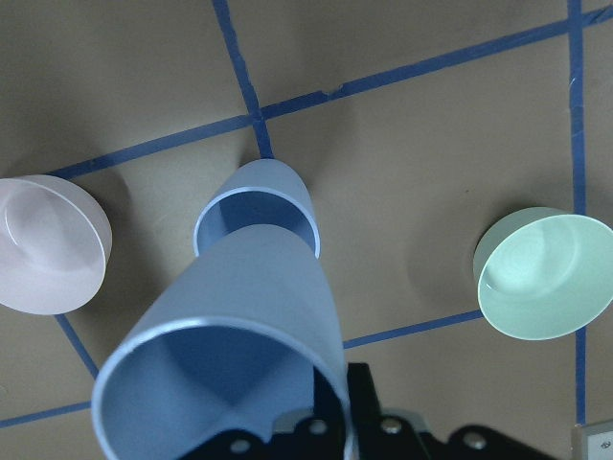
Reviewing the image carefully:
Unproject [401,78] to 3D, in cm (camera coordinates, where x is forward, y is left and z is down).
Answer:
(33.5, -6.8, -11.3)

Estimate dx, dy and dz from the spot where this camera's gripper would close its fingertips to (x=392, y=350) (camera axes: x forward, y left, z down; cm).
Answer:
(28.4, -6.9, 6.3)

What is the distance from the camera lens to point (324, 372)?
13.3cm

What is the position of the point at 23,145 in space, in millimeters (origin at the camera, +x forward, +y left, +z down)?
(350, 229, -65)

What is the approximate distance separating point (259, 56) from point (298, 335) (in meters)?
0.253

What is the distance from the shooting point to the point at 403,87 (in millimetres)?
337

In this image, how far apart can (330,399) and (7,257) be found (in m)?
0.370

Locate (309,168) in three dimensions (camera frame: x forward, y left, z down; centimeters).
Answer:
(36.3, 0.2, -4.8)

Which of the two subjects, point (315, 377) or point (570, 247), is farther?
point (570, 247)

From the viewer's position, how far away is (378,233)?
38.8 centimetres

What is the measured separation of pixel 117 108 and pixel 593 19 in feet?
1.182

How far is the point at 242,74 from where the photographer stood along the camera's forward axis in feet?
1.087

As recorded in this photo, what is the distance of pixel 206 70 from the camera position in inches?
12.99

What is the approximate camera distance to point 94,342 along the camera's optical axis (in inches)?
17.01

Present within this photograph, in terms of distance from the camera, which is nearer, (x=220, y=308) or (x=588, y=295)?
(x=220, y=308)

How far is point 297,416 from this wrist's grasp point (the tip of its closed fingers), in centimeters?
4.1

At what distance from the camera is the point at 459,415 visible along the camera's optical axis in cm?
48.2

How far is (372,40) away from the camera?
1.061ft

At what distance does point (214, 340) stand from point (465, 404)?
0.365m

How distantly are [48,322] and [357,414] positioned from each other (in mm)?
401

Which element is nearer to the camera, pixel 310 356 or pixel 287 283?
pixel 310 356

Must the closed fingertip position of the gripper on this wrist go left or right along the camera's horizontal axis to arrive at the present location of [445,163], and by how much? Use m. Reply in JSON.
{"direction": "right", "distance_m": 0.099}

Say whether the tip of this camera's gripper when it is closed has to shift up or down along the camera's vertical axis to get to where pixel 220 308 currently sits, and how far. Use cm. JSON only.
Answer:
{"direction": "up", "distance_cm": 3.6}

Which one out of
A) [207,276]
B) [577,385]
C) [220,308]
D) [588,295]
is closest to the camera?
[220,308]

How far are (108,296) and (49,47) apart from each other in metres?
0.215

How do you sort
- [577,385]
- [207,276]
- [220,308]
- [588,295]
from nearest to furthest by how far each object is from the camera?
[220,308] < [207,276] < [588,295] < [577,385]

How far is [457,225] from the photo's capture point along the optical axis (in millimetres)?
387
